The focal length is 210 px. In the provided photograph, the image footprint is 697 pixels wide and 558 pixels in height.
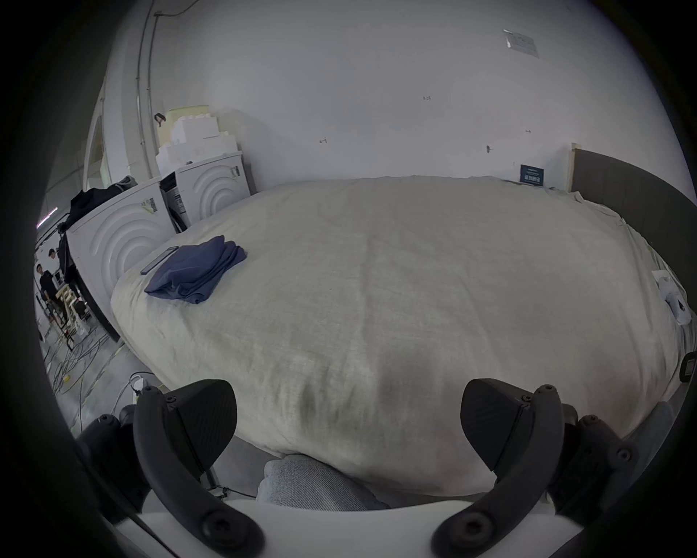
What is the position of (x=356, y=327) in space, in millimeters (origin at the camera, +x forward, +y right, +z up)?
(214, 7, -51)

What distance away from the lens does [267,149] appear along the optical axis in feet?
3.967

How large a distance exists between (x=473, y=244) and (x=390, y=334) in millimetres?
246

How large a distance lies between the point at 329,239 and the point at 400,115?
3.348 feet

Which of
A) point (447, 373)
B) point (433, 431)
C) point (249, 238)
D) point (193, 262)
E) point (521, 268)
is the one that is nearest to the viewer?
point (433, 431)

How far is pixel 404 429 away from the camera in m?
0.125

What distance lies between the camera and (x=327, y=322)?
0.734ft

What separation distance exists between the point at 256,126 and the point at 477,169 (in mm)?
1492

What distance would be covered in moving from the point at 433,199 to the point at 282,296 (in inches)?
19.97

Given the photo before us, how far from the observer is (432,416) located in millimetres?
128

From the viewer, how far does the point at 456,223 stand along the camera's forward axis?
0.393 meters

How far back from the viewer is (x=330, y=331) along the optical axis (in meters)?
0.214

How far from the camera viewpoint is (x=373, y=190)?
2.294 ft

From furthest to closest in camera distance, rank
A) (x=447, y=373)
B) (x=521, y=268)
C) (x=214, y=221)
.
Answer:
1. (x=214, y=221)
2. (x=521, y=268)
3. (x=447, y=373)

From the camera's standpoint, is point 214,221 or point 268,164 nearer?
point 214,221

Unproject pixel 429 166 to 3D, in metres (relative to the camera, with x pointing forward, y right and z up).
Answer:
(1.009, 0.464, 0.653)

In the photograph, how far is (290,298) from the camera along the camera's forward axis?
0.876 feet

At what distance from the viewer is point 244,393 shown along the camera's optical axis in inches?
6.42

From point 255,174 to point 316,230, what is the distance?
1.324 meters

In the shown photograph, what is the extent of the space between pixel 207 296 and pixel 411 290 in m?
0.322

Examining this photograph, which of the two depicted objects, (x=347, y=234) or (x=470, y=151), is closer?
(x=347, y=234)

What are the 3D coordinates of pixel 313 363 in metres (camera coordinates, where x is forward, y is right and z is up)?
(0.183, -0.034, -0.080)

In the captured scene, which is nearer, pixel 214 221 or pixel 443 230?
pixel 443 230
